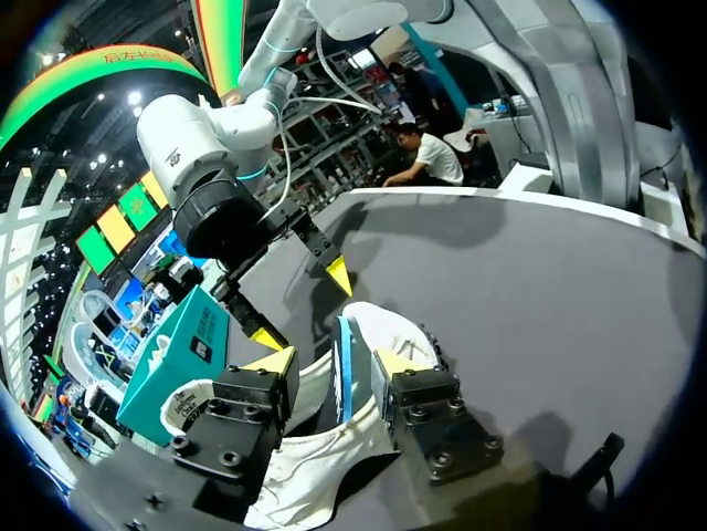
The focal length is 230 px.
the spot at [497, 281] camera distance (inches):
9.1
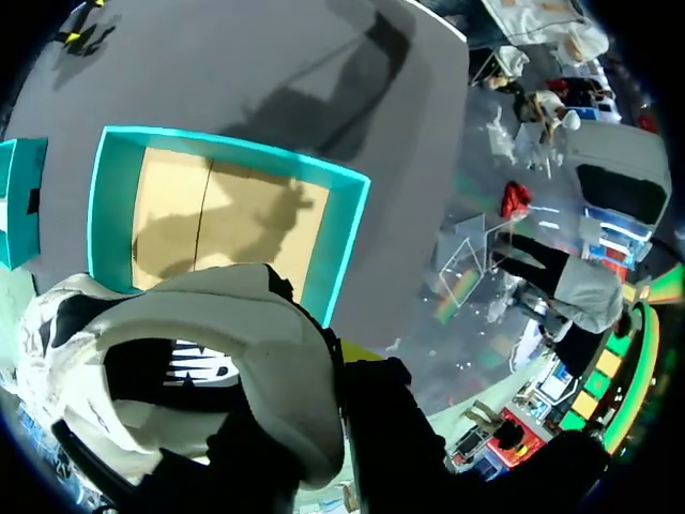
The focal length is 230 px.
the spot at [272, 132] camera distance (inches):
13.2
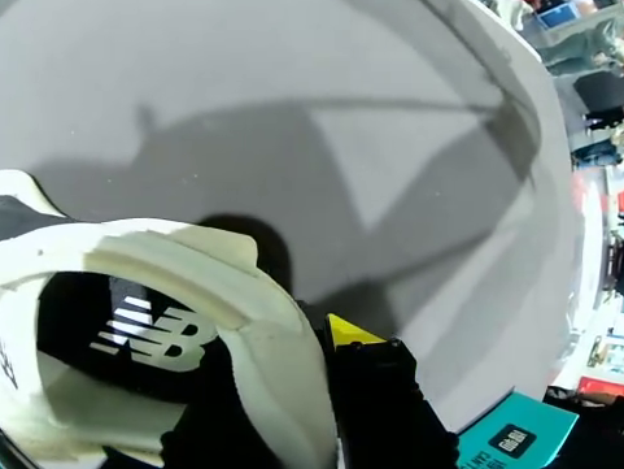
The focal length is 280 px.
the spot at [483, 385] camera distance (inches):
10.2
